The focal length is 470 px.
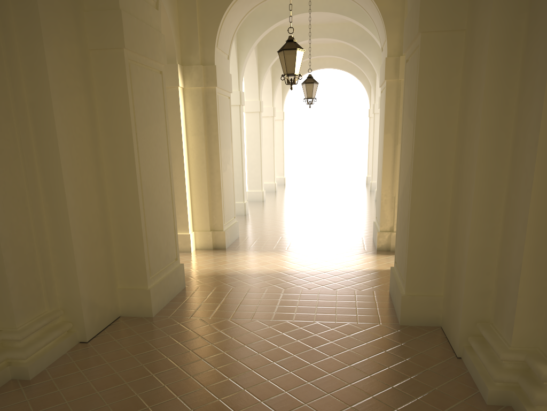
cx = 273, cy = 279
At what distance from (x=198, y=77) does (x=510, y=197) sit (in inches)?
298

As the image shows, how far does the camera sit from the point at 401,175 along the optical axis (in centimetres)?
681

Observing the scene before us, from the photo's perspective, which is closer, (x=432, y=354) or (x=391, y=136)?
(x=432, y=354)

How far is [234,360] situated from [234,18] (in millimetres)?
8374

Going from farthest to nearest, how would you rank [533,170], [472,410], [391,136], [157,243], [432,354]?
[391,136] > [157,243] > [432,354] > [472,410] > [533,170]

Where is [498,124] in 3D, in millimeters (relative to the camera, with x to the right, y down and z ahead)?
(2212, -1532, 4608)

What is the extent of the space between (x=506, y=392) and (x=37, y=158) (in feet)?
18.2

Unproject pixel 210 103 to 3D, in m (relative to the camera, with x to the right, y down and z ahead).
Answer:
(-1.37, -3.87, 10.24)

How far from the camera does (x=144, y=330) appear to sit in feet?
20.8

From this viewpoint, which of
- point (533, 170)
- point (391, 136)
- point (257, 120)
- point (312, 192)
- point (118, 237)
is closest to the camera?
point (533, 170)

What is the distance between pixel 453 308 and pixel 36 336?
4.92 m

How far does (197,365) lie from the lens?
17.4 feet

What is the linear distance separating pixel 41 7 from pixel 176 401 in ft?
14.3

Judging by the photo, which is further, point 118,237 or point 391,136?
point 391,136

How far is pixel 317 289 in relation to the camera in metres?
7.91

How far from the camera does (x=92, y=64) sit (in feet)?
19.6

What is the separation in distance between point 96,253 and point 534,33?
536 centimetres

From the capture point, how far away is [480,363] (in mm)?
4870

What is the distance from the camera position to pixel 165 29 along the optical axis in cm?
940

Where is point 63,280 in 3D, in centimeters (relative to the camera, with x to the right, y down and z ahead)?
(-260, 1, 578)

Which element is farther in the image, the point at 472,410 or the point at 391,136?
the point at 391,136

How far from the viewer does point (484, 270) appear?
5.03 meters

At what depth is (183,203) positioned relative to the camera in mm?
10550
